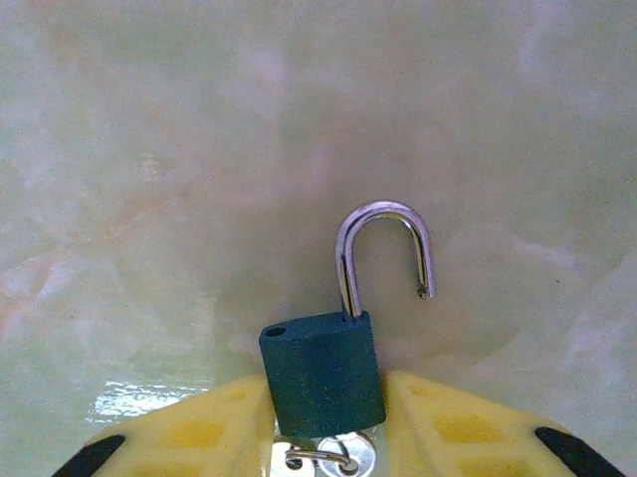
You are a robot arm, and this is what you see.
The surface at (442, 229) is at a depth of 3.4 inches.
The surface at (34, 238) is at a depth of 3.6 inches.
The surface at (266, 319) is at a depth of 3.6 inches.
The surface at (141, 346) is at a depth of 3.7 inches.
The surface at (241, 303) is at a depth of 3.6 inches.
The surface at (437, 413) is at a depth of 2.7 inches.
